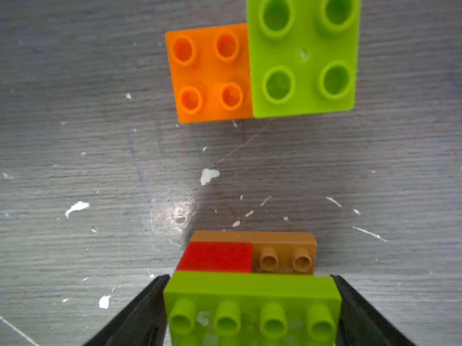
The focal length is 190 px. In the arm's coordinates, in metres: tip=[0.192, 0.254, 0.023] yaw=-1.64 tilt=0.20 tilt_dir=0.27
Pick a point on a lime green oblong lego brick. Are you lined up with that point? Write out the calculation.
Lime green oblong lego brick: pixel (252, 312)
Where the gripper would land: (255, 284)
Gap right in the image ≈ 0.001 m
Gap up in the image ≈ 0.010 m (as if seen from straight overhead; perspective puts the point's pixel below the landing spot)
Image right, in the arm's axes = (cos(yaw), sin(yaw)) = (cos(-1.64), sin(-1.64)) = (-0.069, -0.998)
Image up, in the arm's axes = (-sin(yaw), cos(yaw)) = (0.998, -0.069)
Move = gap right × image right + gap up × image up = 0.001 × (-0.069, -0.998) + 0.010 × (0.998, -0.069) = (0.010, -0.002) m
Goal = tip + move = (0.192, 0.254) + (0.010, -0.002) = (0.202, 0.252) m
Distance to move = √(0.010² + (-0.002)²) = 0.010 m
Lined up (within 0.02 m)? 0.010 < 0.02, so yes
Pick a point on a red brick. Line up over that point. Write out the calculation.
Red brick: pixel (216, 257)
Where the gripper would land: (255, 284)
Gap right in the image ≈ -0.016 m
Gap up in the image ≈ 0.018 m
Image right, in the arm's axes = (cos(yaw), sin(yaw)) = (cos(-1.64), sin(-1.64)) = (-0.069, -0.998)
Image up, in the arm's axes = (-sin(yaw), cos(yaw)) = (0.998, -0.069)
Move = gap right × image right + gap up × image up = -0.016 × (-0.069, -0.998) + 0.018 × (0.998, -0.069) = (0.019, 0.015) m
Goal = tip + move = (0.192, 0.254) + (0.019, 0.015) = (0.211, 0.269) m
Distance to move = √(0.019² + 0.015²) = 0.024 m
Lined up before the move (within 0.02 m)? 0.024 ≥ 0.02, so no
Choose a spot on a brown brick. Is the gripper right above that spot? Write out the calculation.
Brown brick: pixel (285, 254)
Where the gripper would land: (255, 284)
Gap right in the image ≈ 0.014 m
Gap up in the image ≈ 0.014 m
Image right, in the arm's axes = (cos(yaw), sin(yaw)) = (cos(-1.64), sin(-1.64)) = (-0.069, -0.998)
Image up, in the arm's axes = (-sin(yaw), cos(yaw)) = (0.998, -0.069)
Move = gap right × image right + gap up × image up = 0.014 × (-0.069, -0.998) + 0.014 × (0.998, -0.069) = (0.013, -0.015) m
Goal = tip + move = (0.192, 0.254) + (0.013, -0.015) = (0.205, 0.239) m
Distance to move = √(0.013² + (-0.015)²) = 0.01985 m
Lined up (within 0.02 m)? 0.01985 < 0.02, so yes
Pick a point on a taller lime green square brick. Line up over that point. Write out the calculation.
Taller lime green square brick: pixel (303, 57)
Where the gripper would land: (255, 284)
Gap right in the image ≈ 0.015 m
Gap up in the image ≈ 0.089 m
Image right, in the arm's axes = (cos(yaw), sin(yaw)) = (cos(-1.64), sin(-1.64)) = (-0.069, -0.998)
Image up, in the arm's axes = (-sin(yaw), cos(yaw)) = (0.998, -0.069)
Move = gap right × image right + gap up × image up = 0.015 × (-0.069, -0.998) + 0.089 × (0.998, -0.069) = (0.088, -0.021) m
Goal = tip + move = (0.192, 0.254) + (0.088, -0.021) = (0.280, 0.233) m
Distance to move = √(0.088² + (-0.021)²) = 0.090 m
Lined up before the move (within 0.02 m)? 0.090 ≥ 0.02, so no
